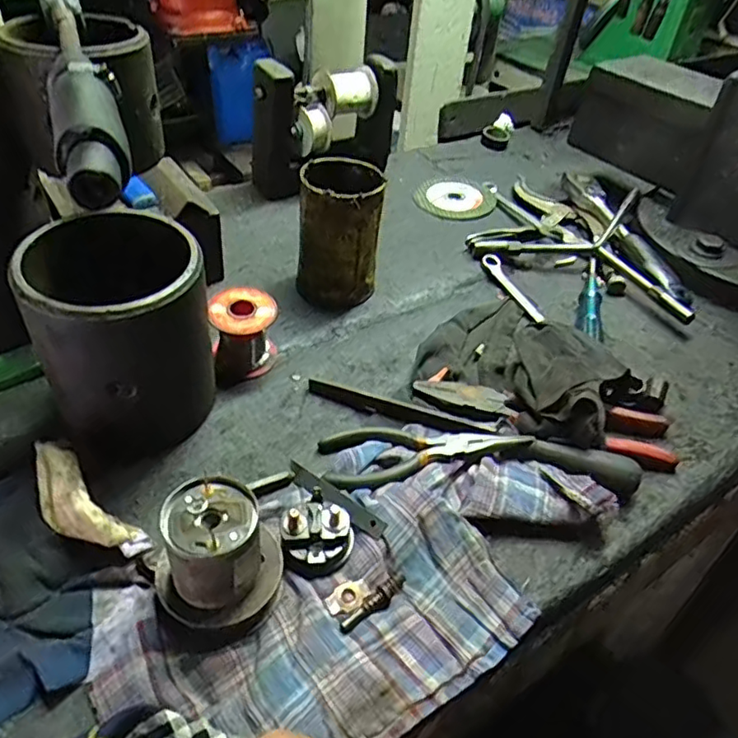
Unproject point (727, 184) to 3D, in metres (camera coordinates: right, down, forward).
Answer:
(0.365, -0.188, 0.617)

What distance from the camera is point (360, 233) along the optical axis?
527 mm

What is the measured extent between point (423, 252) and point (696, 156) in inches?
12.19

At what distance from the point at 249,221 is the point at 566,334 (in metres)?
0.375

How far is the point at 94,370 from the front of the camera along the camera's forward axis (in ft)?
1.212

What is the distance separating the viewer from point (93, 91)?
281mm

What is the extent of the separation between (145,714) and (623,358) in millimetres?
474

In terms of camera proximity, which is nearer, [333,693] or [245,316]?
[333,693]

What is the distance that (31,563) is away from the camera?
35.3cm

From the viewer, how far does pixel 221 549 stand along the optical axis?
312 mm

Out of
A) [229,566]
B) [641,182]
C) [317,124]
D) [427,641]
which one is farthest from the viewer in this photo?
[641,182]

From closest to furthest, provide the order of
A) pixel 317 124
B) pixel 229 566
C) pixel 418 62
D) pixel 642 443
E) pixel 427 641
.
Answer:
pixel 229 566 < pixel 427 641 < pixel 642 443 < pixel 317 124 < pixel 418 62

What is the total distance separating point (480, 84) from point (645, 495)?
109.6 centimetres

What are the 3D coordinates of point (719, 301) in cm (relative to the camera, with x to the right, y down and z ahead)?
(35.9, -7.0, 62.1)

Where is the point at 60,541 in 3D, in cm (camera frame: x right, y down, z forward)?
(-18.4, 10.3, 36.1)

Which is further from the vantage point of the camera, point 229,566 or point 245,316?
point 245,316

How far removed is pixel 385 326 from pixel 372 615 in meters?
0.282

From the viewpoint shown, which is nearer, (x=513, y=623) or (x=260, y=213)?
(x=513, y=623)

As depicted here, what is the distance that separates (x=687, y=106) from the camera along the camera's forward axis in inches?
25.75

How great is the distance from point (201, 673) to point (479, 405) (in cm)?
27.1

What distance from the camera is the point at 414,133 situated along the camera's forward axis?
3.349 ft

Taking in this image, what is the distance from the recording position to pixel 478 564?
0.389 metres

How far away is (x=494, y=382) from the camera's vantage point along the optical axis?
0.521 metres
